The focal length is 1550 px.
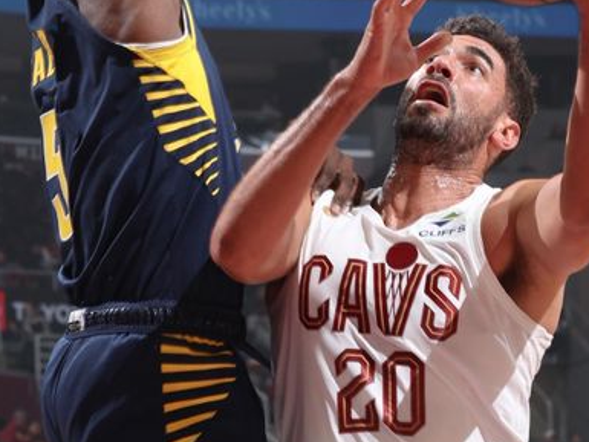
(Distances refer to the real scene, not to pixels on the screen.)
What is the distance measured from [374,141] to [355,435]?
19.6 meters

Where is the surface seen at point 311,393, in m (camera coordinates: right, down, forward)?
(0.04, 0.40, 3.59)

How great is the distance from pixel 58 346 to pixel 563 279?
116cm

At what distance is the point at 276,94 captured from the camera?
25.0 metres

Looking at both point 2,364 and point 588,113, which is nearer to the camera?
point 588,113

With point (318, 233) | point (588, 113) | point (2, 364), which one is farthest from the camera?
point (2, 364)

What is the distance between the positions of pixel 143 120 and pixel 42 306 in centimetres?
1716

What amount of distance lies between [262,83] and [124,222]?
21.8m

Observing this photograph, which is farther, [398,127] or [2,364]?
[2,364]

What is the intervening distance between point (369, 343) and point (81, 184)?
0.74 m

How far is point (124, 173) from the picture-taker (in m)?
3.35

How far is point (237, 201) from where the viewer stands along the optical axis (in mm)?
3247

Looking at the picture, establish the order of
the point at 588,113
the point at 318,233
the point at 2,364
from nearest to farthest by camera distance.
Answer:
the point at 588,113 < the point at 318,233 < the point at 2,364

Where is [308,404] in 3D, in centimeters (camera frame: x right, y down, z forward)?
(3, 43, 360)

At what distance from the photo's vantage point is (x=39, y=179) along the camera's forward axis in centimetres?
2186

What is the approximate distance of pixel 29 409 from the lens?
19.4 meters

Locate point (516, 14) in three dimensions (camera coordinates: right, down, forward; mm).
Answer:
(3262, -3042, 22728)

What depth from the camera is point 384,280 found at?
3592 mm

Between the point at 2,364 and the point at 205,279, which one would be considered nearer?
the point at 205,279

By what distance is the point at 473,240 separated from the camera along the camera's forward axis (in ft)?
11.8

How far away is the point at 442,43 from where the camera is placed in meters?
3.62

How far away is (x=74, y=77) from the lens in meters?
3.54

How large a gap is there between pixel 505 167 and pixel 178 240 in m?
19.8
